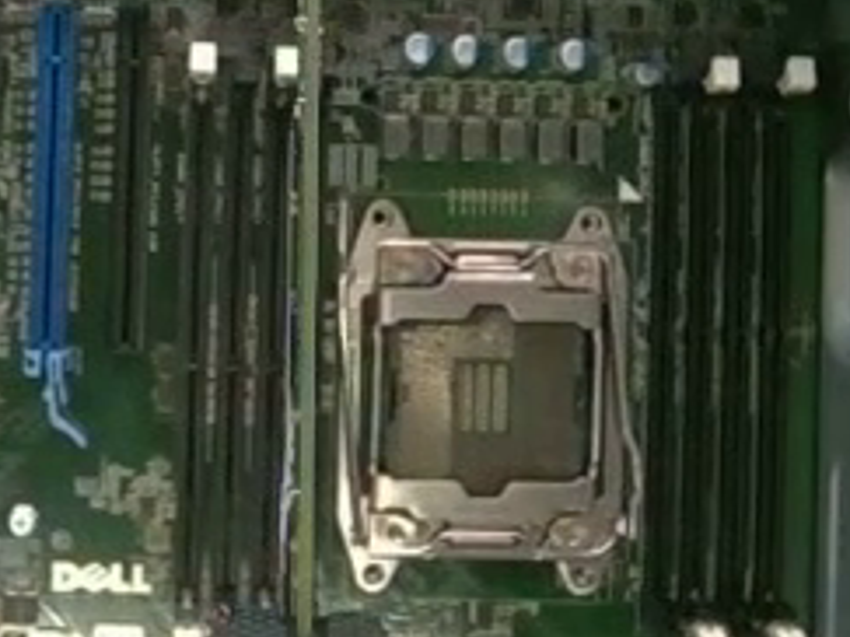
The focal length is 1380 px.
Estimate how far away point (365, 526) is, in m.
0.36
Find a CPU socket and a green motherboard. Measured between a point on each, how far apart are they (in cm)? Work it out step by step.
CPU socket: pixel (487, 432), depth: about 36.5 cm
Green motherboard: pixel (19, 425), depth: about 36.4 cm
Gap across the image: about 12.4 cm
Depth gap = 36.5 - 36.4 = 0.1 cm
Total distance = sqrt(gap across the image^2 + depth gap^2) = sqrt(12.4^2 + 0.1^2) = 12.4 cm
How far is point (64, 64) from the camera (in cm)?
35.9
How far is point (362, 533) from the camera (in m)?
0.36
